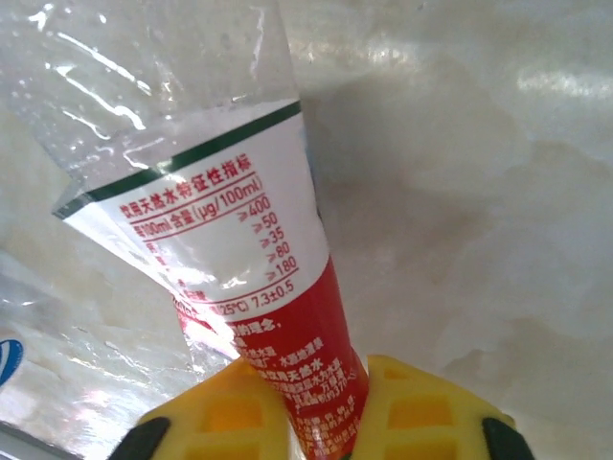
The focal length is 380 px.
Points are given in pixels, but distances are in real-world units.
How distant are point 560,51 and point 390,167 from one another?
4.2 centimetres

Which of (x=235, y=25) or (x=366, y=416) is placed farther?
(x=235, y=25)

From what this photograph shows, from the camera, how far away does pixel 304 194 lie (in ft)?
0.207

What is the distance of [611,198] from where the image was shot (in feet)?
0.279

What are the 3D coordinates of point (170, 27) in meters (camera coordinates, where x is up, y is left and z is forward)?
(0.054, 0.036, 0.098)

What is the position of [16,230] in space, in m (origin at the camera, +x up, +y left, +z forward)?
(0.002, 0.124, 0.159)

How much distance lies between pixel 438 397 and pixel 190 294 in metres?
0.048

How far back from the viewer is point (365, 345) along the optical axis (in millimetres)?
127

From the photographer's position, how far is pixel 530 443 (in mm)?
123

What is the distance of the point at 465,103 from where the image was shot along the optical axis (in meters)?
0.086

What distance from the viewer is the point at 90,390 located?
20.1 centimetres

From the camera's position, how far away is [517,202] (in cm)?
9.2

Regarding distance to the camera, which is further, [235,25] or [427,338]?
[427,338]

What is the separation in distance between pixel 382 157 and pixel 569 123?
0.041 meters

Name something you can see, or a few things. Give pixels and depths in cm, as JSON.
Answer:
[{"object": "crushed red-label bottle", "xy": [259, 287], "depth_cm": 6.1}]

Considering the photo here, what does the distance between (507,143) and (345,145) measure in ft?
0.126

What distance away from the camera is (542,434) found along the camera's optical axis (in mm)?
120
